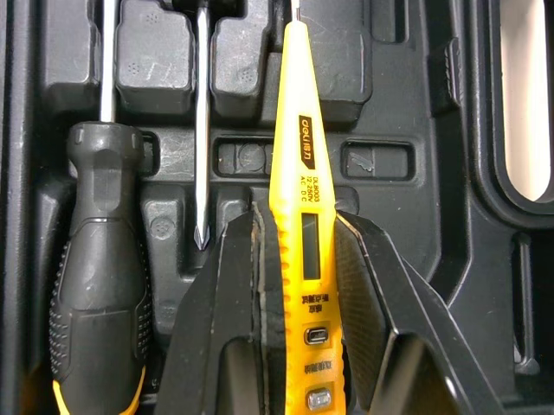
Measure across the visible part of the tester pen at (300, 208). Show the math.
Physical span ≈ 1.8 cm
Edges: (270, 210), (334, 206)
Span in pixels = √((334 - 270)² + (210 - 206)²) = 64 px
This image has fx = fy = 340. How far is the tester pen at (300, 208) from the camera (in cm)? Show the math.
Distance = focal length · physical span / span in pixels = 340 · 1.8 / 64 = 9.6 cm
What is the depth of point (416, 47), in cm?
12.6
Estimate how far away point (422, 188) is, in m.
0.122
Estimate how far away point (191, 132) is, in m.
0.110
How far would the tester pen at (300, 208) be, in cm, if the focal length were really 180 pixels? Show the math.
Distance = focal length · physical span / span in pixels = 180 · 1.8 / 64 = 5.1 cm
